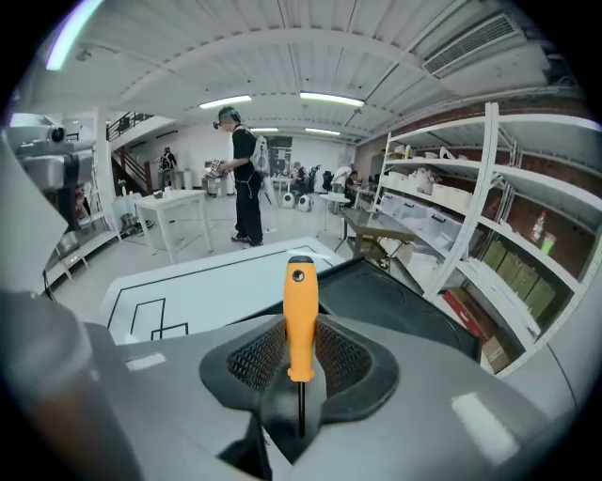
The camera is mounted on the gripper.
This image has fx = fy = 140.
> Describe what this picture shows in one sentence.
A gripper holds a screwdriver upright with its tip down in a bright workshop, with storage shelves on the right and a person wearing a headset standing in the background.
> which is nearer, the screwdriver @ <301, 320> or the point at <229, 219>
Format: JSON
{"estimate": "screwdriver @ <301, 320>"}
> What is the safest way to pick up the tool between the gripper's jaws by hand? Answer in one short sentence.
Hold it by the handle and keep the tip pointed away from people.
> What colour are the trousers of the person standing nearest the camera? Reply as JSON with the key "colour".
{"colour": "black"}
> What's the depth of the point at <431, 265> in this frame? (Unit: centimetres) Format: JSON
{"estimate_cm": 121}
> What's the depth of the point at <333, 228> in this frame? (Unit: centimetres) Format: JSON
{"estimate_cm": 282}
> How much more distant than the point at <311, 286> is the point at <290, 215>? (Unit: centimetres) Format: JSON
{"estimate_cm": 320}
